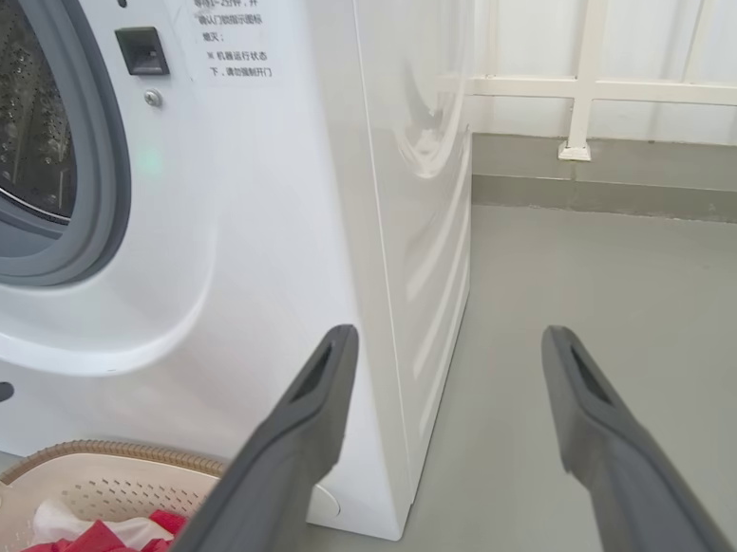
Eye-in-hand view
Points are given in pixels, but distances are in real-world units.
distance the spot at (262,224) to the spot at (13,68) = 0.494 meters
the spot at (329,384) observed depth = 0.084 meters
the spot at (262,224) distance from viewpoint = 0.247 meters
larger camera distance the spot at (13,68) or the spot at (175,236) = The spot at (13,68)
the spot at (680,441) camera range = 0.502 meters
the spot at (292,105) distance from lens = 0.200 meters
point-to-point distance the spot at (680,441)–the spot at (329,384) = 0.585 meters
